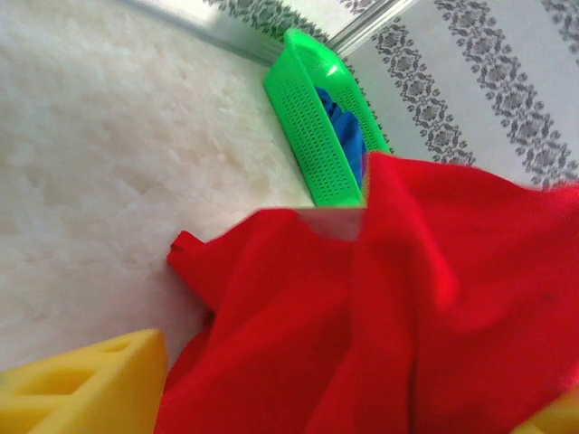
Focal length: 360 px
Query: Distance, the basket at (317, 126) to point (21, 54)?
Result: My estimate is 39.2 cm.
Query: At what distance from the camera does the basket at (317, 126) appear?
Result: About 57.9 cm.
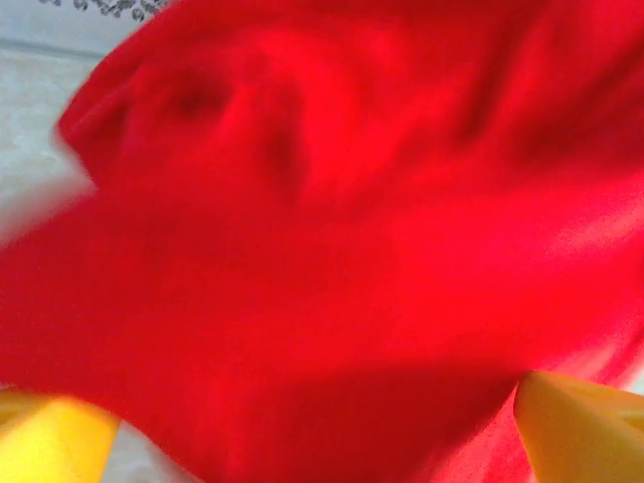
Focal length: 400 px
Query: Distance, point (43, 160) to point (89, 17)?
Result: My estimate is 21.4 cm.
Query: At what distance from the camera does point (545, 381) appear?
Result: About 8.4 cm.
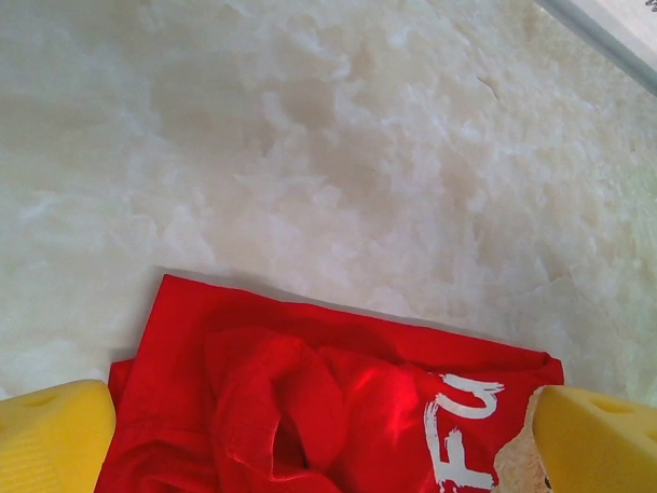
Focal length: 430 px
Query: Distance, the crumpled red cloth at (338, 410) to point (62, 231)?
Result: My estimate is 15.9 cm.
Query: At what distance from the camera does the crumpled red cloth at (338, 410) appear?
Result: About 21.5 cm.
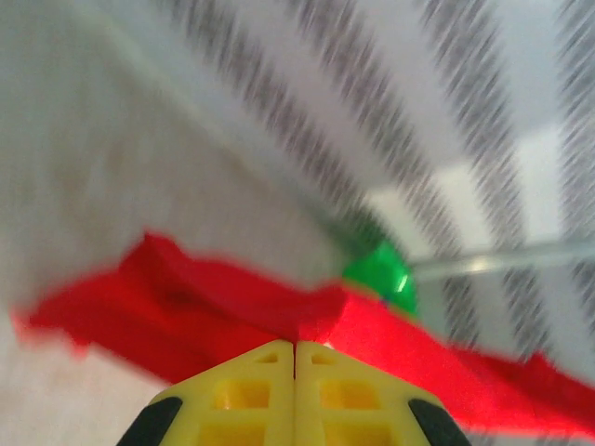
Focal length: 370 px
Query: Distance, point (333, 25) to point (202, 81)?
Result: My estimate is 20.2 cm.
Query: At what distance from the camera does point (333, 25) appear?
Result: About 44.6 cm.
